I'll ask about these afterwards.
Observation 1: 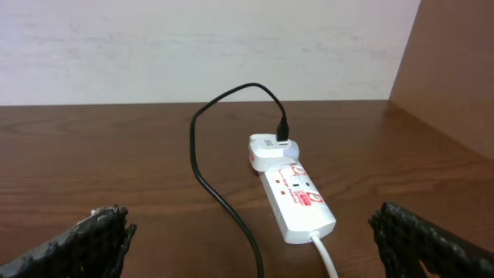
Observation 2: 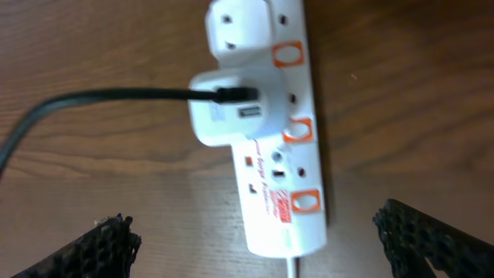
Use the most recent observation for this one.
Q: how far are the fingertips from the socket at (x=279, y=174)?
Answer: Something like 0.100 metres.
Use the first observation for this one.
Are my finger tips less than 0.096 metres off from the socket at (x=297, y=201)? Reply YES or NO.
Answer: NO
